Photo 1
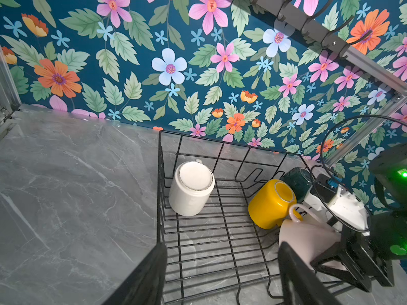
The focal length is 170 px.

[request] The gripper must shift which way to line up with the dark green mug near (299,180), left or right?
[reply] right
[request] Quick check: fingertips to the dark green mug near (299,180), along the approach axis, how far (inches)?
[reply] roughly 11.8 in
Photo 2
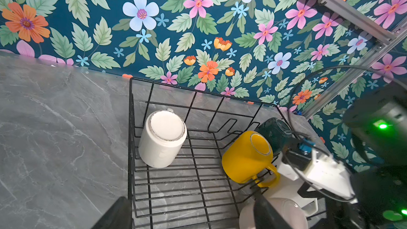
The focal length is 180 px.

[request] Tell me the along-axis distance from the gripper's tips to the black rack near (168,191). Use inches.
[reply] roughly 7.5 in
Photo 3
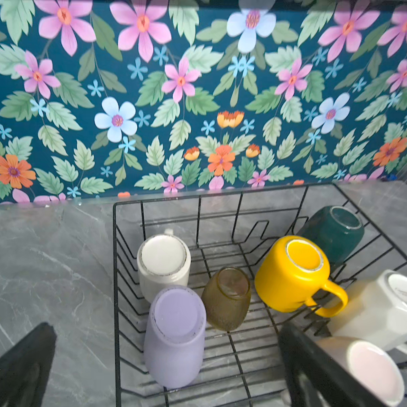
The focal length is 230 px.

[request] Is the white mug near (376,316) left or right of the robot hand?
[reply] right
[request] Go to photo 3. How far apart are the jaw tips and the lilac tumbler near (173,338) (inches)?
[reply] roughly 5.9 in
